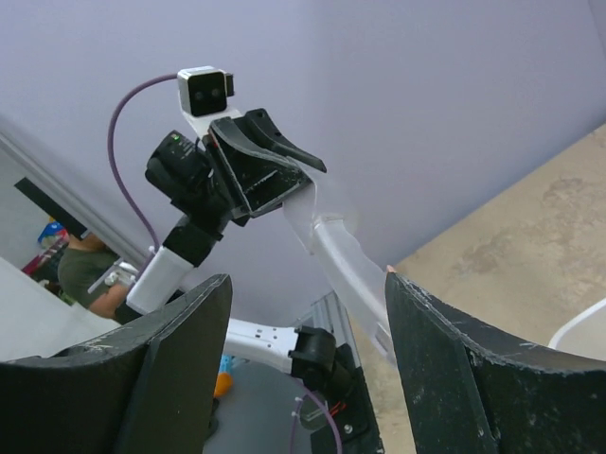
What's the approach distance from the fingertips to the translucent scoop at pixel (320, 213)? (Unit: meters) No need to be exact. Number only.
0.09
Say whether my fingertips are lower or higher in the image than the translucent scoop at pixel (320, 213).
lower
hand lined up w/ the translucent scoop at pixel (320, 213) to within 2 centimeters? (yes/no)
no
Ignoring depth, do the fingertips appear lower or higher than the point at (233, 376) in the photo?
higher
